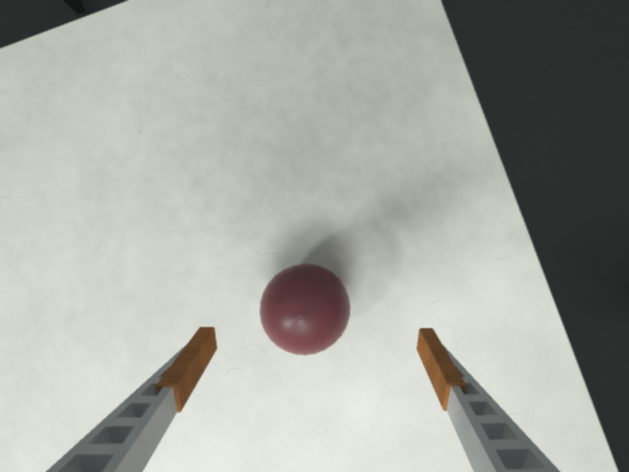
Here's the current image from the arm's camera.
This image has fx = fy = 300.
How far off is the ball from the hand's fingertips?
2.8 cm
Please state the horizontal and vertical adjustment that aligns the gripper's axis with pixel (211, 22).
left by 8.8 cm, up by 19.5 cm
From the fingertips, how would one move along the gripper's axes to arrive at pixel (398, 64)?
right by 6.5 cm, up by 16.3 cm, forward by 14.6 cm
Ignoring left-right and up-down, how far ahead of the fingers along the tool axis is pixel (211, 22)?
16.0 cm
